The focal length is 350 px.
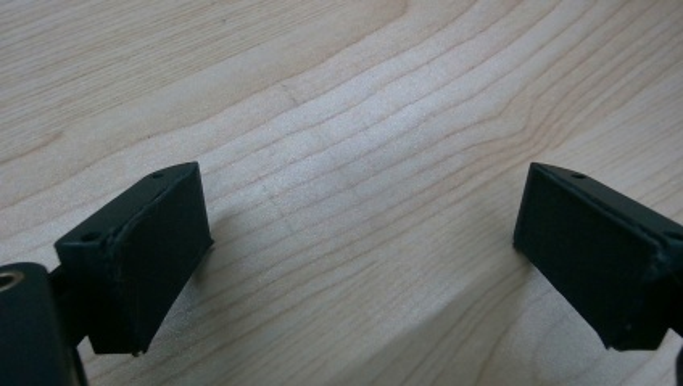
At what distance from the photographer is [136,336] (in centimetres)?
6.3

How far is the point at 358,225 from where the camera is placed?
0.342 feet

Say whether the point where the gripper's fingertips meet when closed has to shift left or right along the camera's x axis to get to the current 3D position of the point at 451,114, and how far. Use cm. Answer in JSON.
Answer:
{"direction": "right", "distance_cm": 3.3}

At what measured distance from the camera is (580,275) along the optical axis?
0.073 meters

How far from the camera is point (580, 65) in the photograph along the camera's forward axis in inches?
5.14

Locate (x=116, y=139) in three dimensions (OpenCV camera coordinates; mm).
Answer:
(-73, -18, 113)

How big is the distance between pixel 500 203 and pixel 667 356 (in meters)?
0.056

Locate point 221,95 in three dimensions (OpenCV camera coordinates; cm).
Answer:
(-4.2, -3.4, 12.1)

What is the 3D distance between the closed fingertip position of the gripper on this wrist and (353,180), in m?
0.002

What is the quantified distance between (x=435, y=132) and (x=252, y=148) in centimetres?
6.1

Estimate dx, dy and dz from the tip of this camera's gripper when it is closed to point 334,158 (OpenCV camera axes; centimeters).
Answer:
(-0.7, -0.7, 0.5)

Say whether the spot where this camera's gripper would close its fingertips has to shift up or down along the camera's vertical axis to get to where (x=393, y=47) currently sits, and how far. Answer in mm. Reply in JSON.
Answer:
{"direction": "up", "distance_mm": 50}

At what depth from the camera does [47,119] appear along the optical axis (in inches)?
4.52

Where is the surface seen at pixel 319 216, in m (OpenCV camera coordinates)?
(-0.007, 0.007, 0.105)

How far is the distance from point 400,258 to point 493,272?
0.089 feet

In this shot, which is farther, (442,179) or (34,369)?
(442,179)

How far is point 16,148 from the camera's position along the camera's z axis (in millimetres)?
110

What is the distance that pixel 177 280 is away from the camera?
76 mm

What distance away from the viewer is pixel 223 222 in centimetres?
10.3

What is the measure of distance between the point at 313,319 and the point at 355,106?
0.230 ft

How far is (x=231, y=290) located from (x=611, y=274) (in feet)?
0.288

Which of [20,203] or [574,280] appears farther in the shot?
[20,203]

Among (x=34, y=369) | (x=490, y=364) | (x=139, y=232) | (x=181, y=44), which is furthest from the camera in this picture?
(x=181, y=44)

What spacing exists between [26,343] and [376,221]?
0.079 meters

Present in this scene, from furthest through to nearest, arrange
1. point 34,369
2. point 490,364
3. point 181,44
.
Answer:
point 181,44, point 490,364, point 34,369

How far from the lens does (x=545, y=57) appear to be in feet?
0.432

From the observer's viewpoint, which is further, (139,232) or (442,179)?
(442,179)
